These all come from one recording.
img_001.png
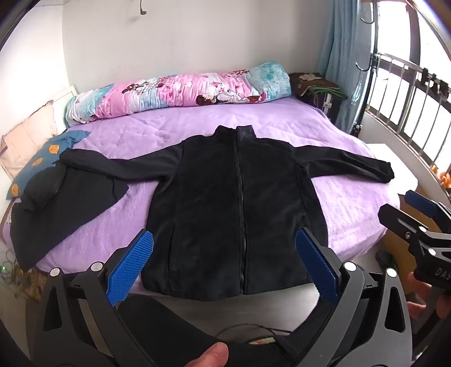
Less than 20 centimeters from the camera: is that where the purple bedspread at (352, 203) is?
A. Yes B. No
B.
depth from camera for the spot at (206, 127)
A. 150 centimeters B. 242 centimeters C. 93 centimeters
C.
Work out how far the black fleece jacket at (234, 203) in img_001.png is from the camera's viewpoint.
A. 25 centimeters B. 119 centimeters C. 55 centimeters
C.
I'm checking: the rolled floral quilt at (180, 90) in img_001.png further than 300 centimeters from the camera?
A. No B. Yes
A.
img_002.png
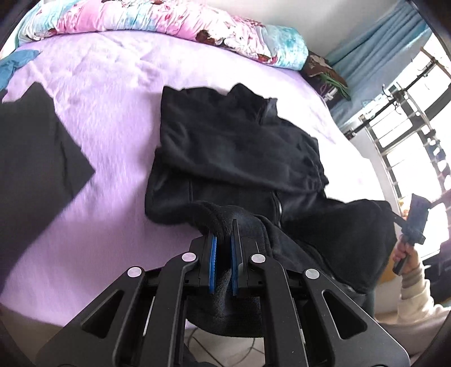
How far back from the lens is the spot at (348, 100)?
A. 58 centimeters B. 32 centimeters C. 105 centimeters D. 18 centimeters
C.
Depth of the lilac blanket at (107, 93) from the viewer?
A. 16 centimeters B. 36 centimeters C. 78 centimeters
B.
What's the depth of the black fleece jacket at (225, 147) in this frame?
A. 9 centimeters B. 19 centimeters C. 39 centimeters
C.
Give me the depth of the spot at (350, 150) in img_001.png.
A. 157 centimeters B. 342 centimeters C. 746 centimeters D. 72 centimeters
D.
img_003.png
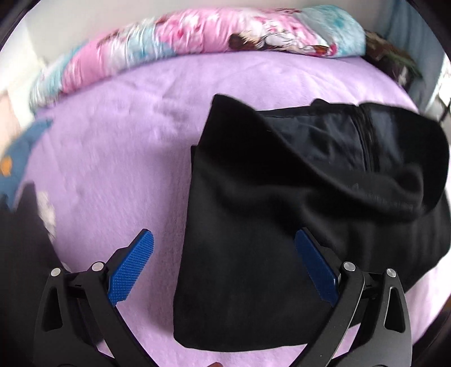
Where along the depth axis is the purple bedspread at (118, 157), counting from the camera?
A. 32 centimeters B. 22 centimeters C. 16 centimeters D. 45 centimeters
A.
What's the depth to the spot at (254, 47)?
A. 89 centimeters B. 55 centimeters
B.
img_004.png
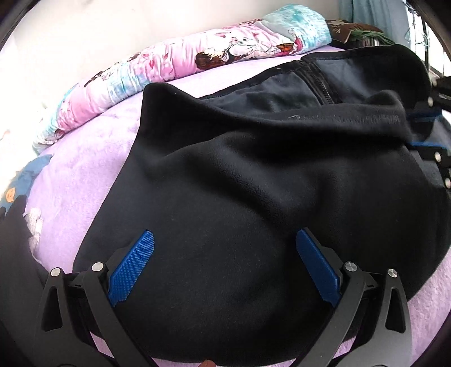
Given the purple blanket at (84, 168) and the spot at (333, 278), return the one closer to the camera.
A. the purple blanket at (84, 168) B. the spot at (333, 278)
B.
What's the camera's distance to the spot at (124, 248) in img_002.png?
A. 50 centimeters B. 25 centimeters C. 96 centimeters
B.
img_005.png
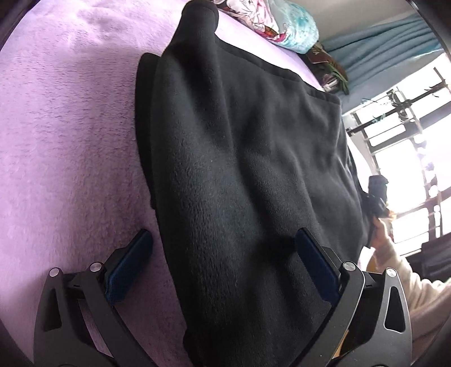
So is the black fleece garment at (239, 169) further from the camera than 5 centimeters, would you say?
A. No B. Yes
B.
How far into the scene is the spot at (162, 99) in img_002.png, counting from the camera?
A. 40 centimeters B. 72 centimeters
A.
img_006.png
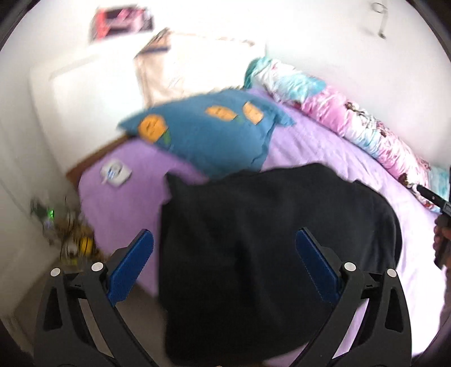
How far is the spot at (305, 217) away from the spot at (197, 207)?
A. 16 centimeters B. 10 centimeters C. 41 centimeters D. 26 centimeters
A.
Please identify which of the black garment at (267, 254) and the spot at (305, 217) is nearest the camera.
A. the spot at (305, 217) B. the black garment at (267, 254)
B.
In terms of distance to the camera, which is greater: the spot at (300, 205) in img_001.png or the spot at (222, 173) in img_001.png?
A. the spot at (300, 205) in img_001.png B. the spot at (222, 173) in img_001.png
B.
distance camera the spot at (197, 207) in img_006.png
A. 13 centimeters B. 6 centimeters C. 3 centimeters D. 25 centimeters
D.
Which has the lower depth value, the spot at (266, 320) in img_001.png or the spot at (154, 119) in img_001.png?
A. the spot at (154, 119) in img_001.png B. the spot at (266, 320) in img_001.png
B.
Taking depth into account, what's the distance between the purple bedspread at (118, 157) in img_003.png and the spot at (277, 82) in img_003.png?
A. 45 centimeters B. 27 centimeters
A.
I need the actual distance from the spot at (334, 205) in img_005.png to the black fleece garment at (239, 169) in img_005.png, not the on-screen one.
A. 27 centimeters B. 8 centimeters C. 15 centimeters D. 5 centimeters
C.
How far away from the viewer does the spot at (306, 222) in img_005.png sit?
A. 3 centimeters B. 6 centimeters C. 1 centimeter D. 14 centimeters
D.
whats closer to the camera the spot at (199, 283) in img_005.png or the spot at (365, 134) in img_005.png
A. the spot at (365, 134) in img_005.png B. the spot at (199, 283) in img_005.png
B.
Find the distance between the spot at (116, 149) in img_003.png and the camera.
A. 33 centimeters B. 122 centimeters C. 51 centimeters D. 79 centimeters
A.
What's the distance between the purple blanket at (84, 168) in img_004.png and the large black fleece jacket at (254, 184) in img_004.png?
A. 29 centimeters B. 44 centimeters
B.
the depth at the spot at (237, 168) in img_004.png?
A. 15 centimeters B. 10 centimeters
A.
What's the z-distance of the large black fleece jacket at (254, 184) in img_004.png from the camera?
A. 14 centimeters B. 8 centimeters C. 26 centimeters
A.
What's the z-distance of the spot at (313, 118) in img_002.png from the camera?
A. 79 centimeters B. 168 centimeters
A.
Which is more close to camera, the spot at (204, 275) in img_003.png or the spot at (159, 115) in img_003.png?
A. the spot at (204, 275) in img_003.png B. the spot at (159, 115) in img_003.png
A.
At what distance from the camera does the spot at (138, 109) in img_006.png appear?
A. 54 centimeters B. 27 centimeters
A.
